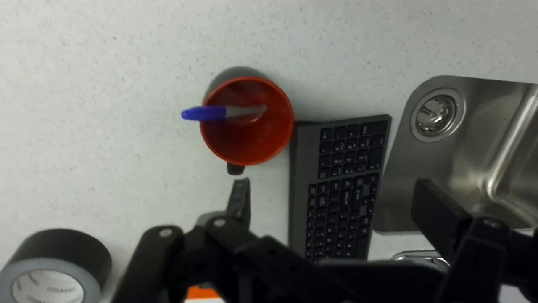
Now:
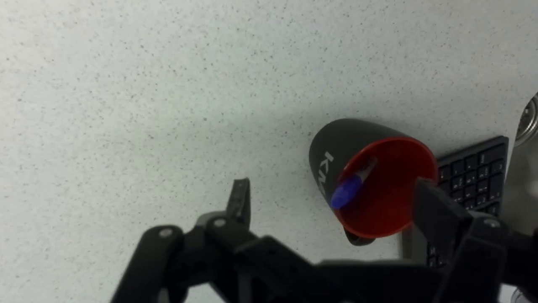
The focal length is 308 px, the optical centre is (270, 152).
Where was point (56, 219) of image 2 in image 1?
out of view
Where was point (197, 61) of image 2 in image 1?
out of view
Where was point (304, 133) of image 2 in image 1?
[206, 71]
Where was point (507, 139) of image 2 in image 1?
[390, 118]
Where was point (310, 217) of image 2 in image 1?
[207, 151]
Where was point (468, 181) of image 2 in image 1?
[349, 147]
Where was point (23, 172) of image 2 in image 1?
out of view
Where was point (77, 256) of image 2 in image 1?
out of view
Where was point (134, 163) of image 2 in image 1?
[46, 64]
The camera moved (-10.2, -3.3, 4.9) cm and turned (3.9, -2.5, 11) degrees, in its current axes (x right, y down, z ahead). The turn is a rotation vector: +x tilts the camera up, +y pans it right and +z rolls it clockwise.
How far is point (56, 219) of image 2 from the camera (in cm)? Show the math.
Same point in image 1: out of view, so can't triangulate
Estimated depth ~ 28.0 cm
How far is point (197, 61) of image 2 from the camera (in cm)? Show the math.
Same point in image 1: out of view, so can't triangulate
Estimated depth ~ 25.7 cm
